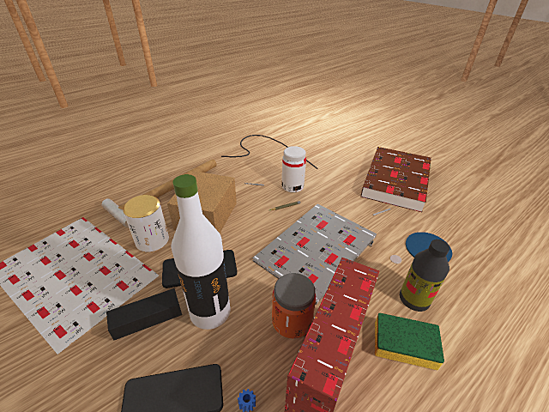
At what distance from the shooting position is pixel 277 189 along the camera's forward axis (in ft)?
3.03

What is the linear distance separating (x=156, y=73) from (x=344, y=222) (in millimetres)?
1335

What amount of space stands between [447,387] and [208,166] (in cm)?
76.5

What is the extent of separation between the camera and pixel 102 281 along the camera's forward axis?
674mm

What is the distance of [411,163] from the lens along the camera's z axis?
0.97 metres

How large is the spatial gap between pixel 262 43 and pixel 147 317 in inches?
77.83

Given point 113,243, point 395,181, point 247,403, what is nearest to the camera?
point 247,403

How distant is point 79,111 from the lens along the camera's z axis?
1.30 meters

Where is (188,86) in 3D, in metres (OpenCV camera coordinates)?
(-0.396, -0.550, 1.521)

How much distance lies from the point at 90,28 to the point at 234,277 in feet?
8.24

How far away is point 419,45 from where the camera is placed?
211.7 cm

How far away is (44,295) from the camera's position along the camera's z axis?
64.8 centimetres

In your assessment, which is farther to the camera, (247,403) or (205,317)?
(205,317)

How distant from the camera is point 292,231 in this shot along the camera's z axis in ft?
2.56

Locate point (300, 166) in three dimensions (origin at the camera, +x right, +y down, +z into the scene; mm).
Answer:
(68, -101, 856)

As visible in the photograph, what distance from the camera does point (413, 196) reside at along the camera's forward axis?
84.9 centimetres

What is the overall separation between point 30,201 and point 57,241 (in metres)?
0.20

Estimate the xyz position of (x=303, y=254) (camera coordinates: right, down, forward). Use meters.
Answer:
(0.063, 0.106, 0.726)

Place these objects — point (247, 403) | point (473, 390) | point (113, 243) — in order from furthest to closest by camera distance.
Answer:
point (113, 243) → point (473, 390) → point (247, 403)

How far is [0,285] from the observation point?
2.181ft

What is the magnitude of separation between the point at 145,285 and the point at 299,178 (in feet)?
1.49

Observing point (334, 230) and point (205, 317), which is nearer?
point (205, 317)

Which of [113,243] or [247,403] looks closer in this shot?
[247,403]
